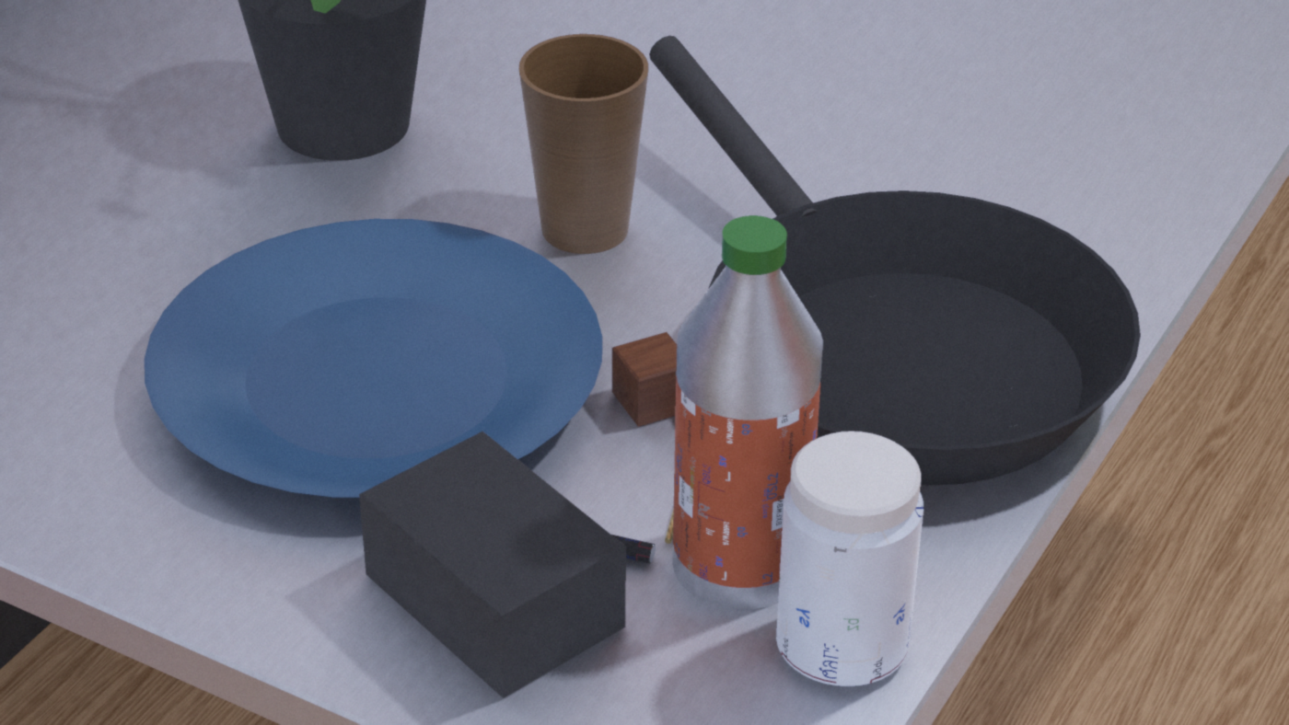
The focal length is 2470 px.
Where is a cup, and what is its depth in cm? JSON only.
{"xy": [584, 136], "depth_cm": 142.6}
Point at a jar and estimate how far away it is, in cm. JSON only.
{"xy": [849, 558], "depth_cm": 114.4}
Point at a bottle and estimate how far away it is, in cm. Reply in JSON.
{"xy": [741, 420], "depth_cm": 116.9}
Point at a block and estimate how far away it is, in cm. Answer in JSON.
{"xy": [645, 377], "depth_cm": 133.9}
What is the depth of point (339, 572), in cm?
126.4
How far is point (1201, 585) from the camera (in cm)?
222.0
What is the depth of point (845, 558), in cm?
114.4
